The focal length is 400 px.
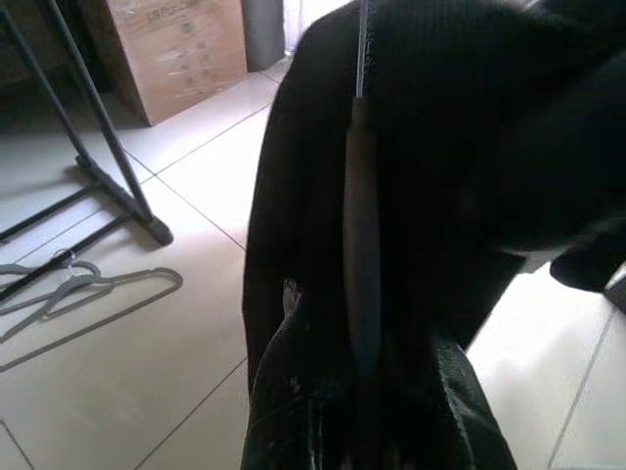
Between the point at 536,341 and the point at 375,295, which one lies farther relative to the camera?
the point at 536,341

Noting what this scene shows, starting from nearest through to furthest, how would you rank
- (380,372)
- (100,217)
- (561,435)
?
(380,372)
(561,435)
(100,217)

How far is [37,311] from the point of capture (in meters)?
0.837

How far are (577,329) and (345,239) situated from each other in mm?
1054

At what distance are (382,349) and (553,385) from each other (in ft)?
3.146

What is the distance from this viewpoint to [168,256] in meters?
0.935

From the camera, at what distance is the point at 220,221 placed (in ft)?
3.290

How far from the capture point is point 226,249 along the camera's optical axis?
37.73 inches

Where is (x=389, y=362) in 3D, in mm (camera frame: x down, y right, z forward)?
(20, 12, 63)

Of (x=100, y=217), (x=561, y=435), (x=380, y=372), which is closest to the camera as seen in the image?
(x=380, y=372)

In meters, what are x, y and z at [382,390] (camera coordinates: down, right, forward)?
(0.024, 0.011, 0.062)

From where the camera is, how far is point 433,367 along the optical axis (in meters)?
0.061

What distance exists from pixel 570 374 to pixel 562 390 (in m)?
0.044

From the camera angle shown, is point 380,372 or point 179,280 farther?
point 179,280

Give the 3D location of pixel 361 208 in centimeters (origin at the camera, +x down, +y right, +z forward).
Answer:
(-0.5, 0.8, 6.9)

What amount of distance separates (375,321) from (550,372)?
38.12 inches

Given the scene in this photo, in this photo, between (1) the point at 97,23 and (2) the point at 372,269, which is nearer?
(2) the point at 372,269

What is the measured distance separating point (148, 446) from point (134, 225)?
50.6cm

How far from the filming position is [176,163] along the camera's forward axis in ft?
3.642

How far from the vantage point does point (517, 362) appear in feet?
2.800

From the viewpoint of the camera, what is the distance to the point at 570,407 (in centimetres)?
80.6

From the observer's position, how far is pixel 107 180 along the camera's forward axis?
3.267 feet

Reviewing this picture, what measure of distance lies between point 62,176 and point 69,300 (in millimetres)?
390
